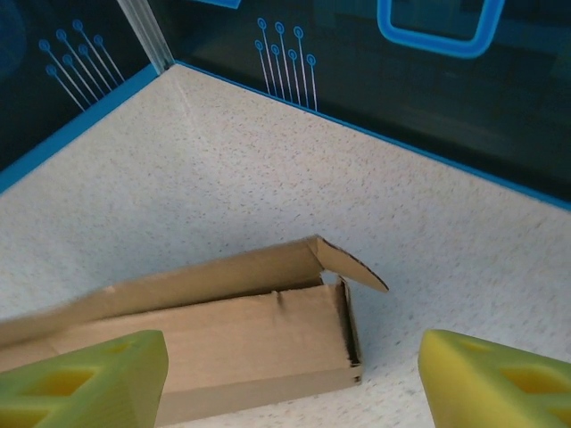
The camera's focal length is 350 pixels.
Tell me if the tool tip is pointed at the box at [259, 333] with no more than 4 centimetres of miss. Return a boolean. false
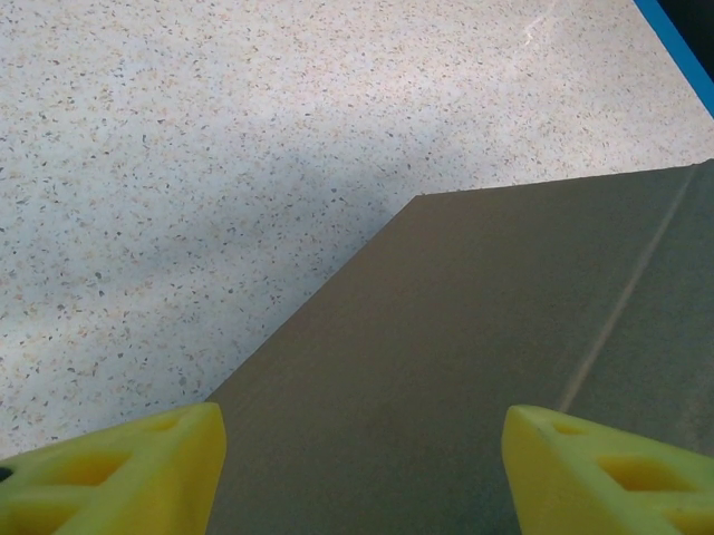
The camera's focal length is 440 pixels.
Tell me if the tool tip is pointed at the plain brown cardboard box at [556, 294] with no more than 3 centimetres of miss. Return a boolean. false
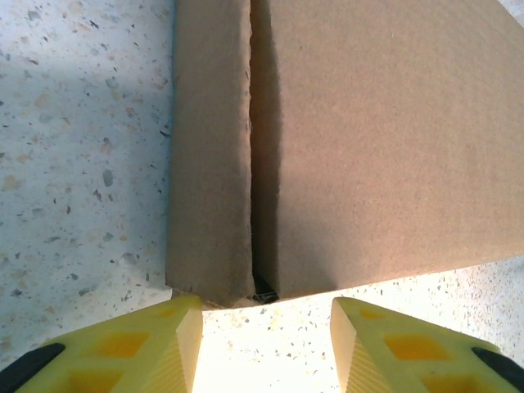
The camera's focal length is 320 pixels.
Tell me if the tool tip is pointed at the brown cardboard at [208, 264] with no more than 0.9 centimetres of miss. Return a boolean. false
